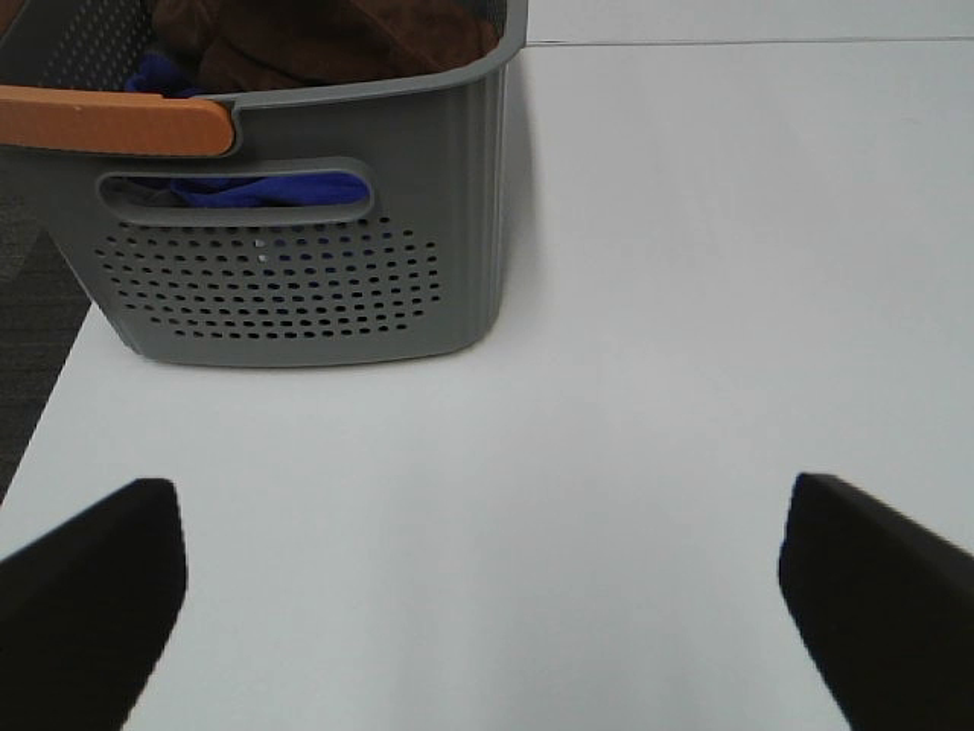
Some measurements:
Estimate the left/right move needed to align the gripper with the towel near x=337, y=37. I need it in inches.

left: 3.4 in

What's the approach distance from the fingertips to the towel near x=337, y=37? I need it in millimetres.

408 mm

